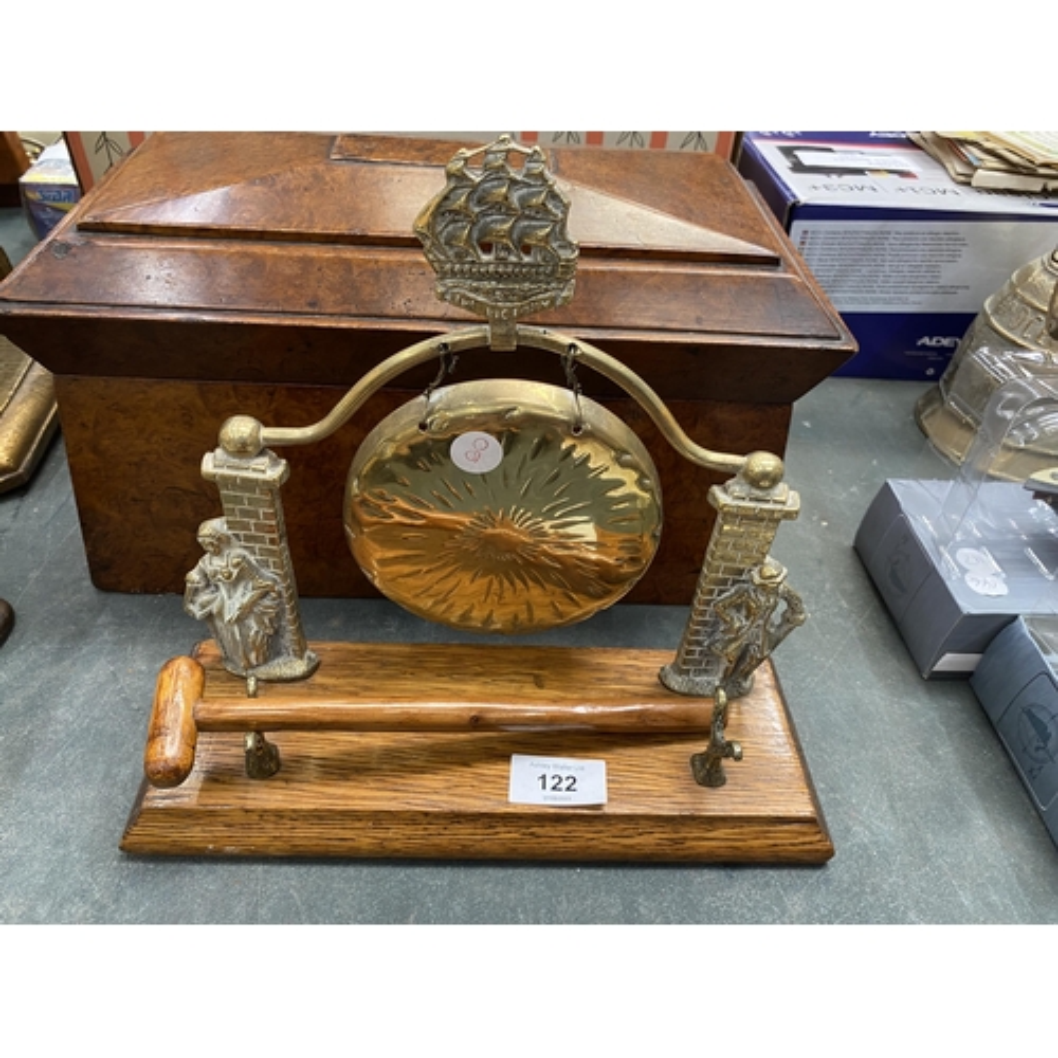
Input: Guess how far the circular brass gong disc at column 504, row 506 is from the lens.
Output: 619 millimeters
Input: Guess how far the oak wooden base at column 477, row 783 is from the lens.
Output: 650 millimeters
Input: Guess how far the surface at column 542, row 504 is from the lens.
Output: 617 millimeters
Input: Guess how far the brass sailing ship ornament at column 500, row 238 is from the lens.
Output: 540 millimeters
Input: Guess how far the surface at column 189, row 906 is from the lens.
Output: 630 millimeters
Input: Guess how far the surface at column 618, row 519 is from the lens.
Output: 621 millimeters
